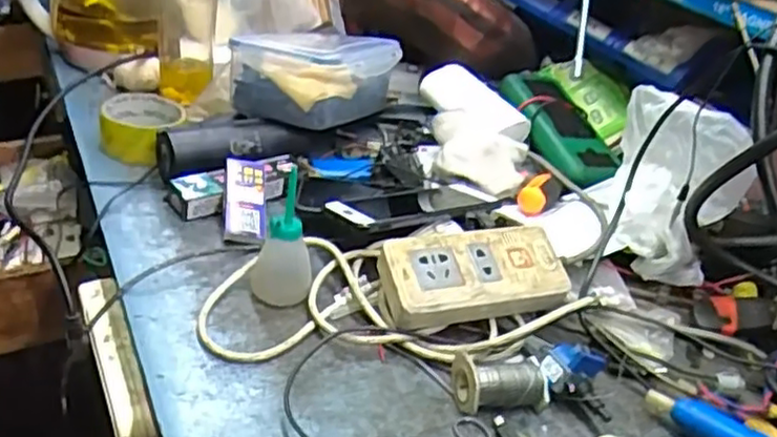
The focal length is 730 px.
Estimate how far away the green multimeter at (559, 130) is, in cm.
86.8
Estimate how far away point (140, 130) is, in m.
0.755
